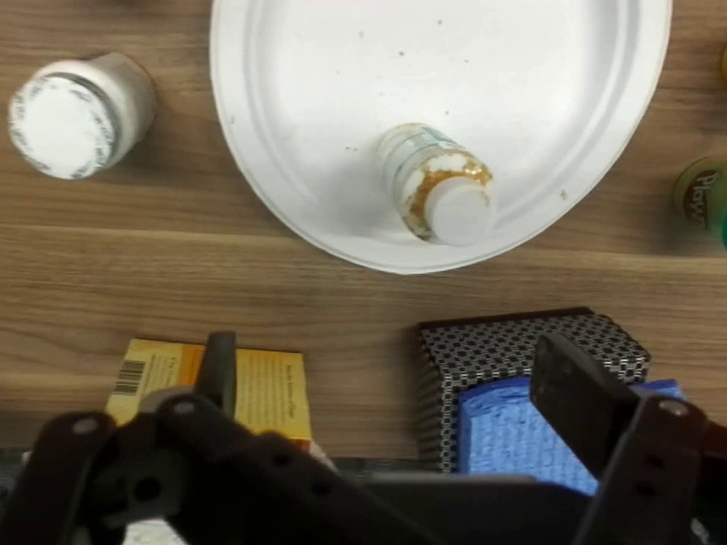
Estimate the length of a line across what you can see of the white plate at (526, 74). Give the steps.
True size ≈ 20.8 cm
Opposite edges: (226, 137), (630, 137)
Size in the image = 630 - 226 = 404 px
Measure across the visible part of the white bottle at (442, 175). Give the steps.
True size ≈ 4.1 cm
Opposite edges: (408, 227), (462, 146)
Size in the image = √((462 - 408)² + (227 - 146)²) = 97 px
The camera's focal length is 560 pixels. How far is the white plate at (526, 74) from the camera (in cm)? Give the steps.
Distance from the camera = focal length · true size / size in the image = 560 · 20.8 / 404 = 28.8 cm
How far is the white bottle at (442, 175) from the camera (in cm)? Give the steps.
Distance from the camera = focal length · true size / size in the image = 560 · 4.1 / 97 = 23.7 cm
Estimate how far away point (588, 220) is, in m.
0.33
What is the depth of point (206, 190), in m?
0.31
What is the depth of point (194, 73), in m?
0.29
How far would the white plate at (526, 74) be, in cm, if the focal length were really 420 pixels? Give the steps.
Distance from the camera = focal length · true size / size in the image = 420 · 20.8 / 404 = 21.6 cm
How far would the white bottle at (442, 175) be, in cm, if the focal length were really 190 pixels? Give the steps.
Distance from the camera = focal length · true size / size in the image = 190 · 4.1 / 97 = 8.0 cm
